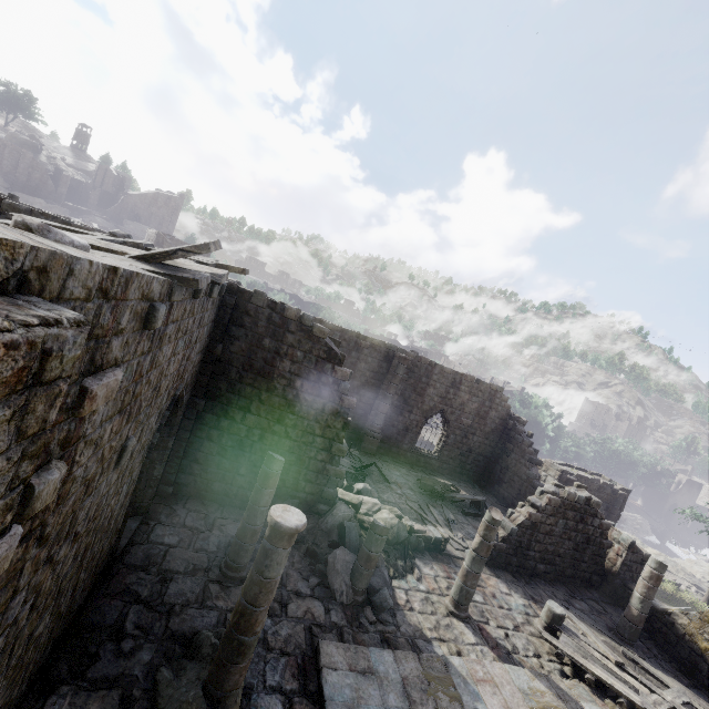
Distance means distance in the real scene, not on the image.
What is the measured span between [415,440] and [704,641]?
14435 mm

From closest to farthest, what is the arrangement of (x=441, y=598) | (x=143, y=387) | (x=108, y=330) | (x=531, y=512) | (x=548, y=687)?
1. (x=108, y=330)
2. (x=143, y=387)
3. (x=548, y=687)
4. (x=441, y=598)
5. (x=531, y=512)

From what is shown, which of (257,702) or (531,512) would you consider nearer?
(257,702)

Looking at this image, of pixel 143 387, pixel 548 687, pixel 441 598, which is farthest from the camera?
pixel 441 598

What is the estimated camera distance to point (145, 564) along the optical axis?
8.52m

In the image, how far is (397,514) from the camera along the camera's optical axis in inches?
577

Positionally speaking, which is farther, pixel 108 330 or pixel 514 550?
pixel 514 550

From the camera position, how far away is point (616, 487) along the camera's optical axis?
2712 centimetres

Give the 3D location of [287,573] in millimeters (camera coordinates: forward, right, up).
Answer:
(9930, -1877, -6128)

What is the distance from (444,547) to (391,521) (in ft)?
9.30

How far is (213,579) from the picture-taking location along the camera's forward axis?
8.78m

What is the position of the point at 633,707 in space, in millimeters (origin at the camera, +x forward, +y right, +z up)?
(9422, 7405, -9378)

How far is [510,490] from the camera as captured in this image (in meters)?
22.7

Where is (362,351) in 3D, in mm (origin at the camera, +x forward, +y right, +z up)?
(21891, 513, 171)

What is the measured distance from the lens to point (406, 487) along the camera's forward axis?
1916 cm

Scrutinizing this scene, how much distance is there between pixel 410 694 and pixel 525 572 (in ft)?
31.4

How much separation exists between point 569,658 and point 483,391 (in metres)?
15.5

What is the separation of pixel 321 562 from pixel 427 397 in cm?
1430

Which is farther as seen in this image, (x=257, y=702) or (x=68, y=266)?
(x=257, y=702)

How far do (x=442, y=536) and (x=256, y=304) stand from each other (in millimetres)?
11276

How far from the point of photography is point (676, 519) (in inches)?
2968

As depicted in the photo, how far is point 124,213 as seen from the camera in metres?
70.7

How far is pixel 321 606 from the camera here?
30.3ft
